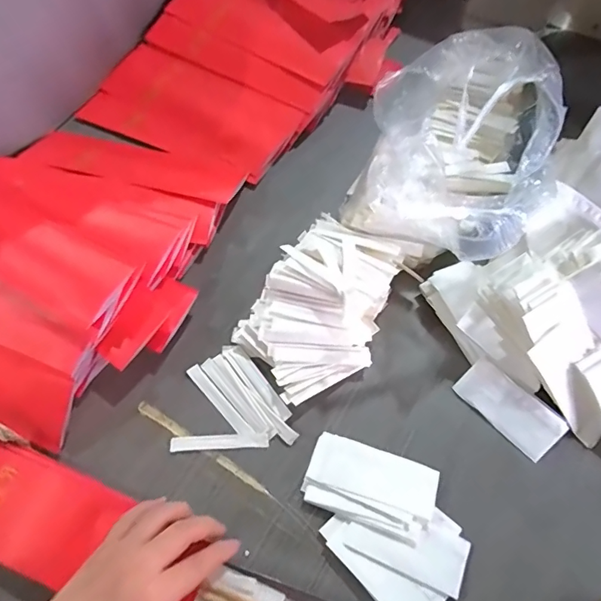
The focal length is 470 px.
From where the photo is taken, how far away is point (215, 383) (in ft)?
1.512

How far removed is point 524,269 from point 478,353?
8.9 cm

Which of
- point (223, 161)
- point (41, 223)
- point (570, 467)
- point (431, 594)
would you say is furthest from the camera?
point (223, 161)

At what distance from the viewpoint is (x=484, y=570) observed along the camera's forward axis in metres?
0.383

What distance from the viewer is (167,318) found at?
1.489ft

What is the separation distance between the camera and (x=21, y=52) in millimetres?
512

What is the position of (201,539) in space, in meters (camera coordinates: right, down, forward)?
(-0.077, 0.185, 0.361)

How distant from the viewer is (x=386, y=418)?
1.459ft

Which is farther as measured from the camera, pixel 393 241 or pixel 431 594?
pixel 393 241

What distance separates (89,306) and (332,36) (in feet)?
1.477

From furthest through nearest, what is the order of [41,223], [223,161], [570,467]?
[223,161] > [41,223] > [570,467]

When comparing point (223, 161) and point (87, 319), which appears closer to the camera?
point (87, 319)

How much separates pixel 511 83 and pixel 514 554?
0.415 metres

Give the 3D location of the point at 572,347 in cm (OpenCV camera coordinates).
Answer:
(24.7, 4.3, 42.3)

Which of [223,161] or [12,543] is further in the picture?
[223,161]

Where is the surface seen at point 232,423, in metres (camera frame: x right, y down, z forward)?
(-0.065, 0.117, 0.445)

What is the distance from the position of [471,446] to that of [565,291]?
0.166 meters

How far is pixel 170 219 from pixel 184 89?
0.777 ft

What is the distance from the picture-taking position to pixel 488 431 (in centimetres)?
43.8

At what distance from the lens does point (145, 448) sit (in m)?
0.436

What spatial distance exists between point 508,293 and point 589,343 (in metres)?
0.088

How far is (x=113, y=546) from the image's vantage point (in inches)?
13.54

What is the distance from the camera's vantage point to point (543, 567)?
38.4 cm
